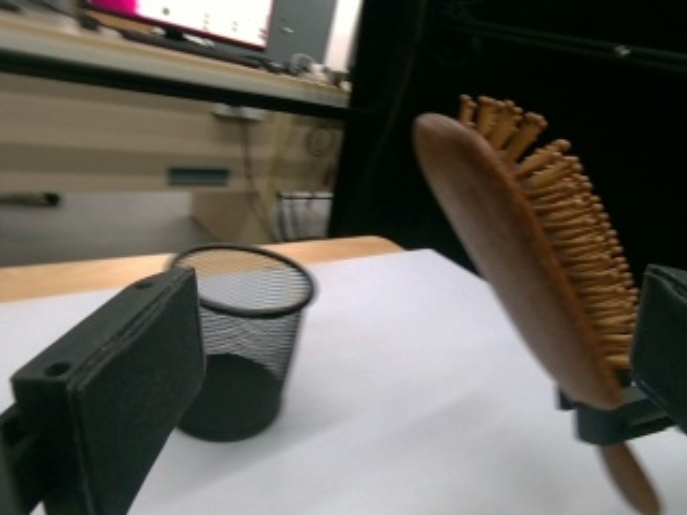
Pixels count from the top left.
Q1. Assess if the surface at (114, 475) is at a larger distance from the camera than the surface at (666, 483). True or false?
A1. false

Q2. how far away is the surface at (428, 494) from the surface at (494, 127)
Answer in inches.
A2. 9.3 inches

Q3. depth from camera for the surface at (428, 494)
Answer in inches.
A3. 11.4 inches

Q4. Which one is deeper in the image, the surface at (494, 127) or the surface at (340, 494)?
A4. the surface at (340, 494)

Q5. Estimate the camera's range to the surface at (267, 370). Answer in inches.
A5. 11.2 inches

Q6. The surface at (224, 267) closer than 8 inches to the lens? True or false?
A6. false

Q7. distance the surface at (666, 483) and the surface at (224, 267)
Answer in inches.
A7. 14.1 inches

